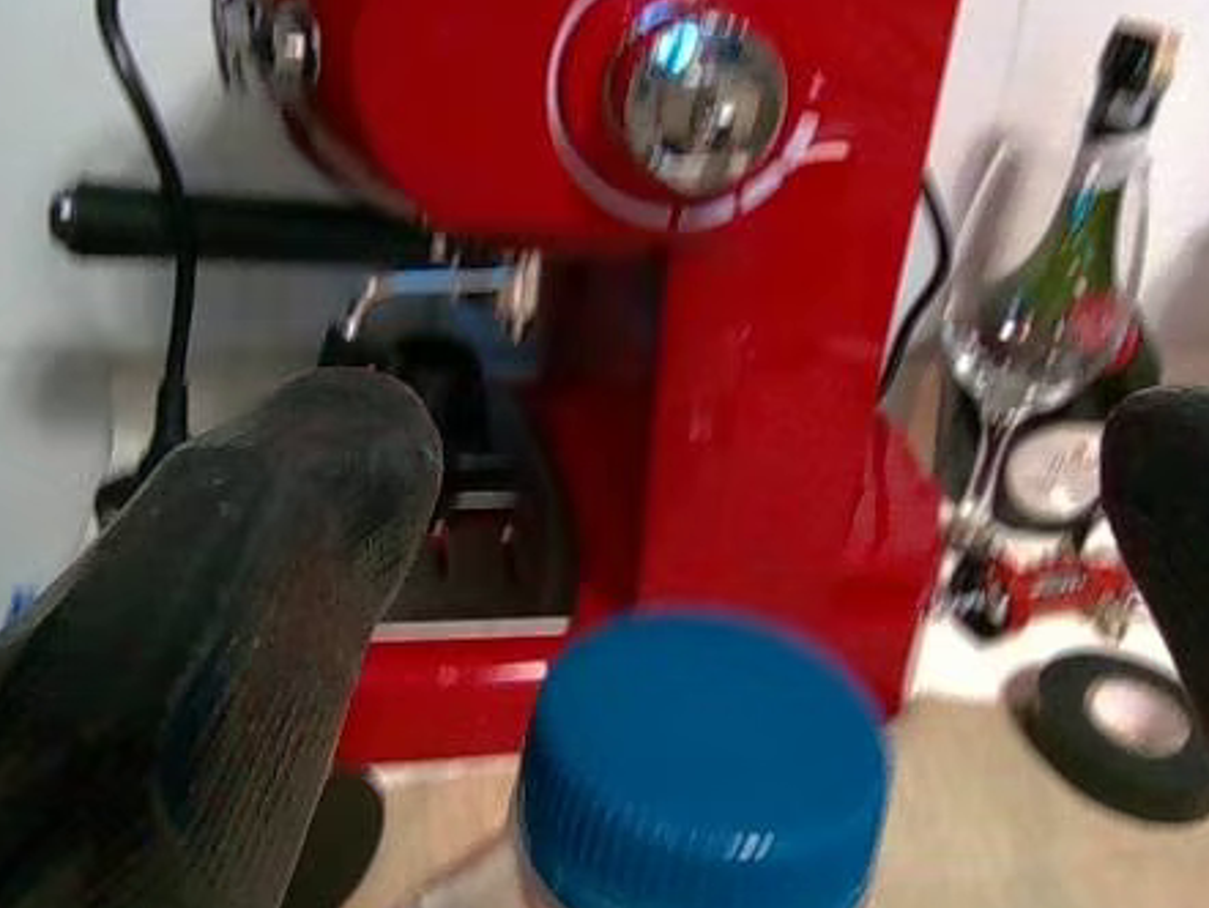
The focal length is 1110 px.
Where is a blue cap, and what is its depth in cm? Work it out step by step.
Position in the image: (701, 780)
Opposite edges: (523, 758), (883, 830)
Size in the image = sqrt((883 - 523)^2 + (830 - 758)^2) = 367 px
Real size: about 3.2 cm
Depth = focal length * real size / size in the image = 1110 * 3.2 / 367 = 9.7 cm
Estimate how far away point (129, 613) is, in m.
0.06
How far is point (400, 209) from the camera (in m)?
0.31
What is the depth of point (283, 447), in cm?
7.8
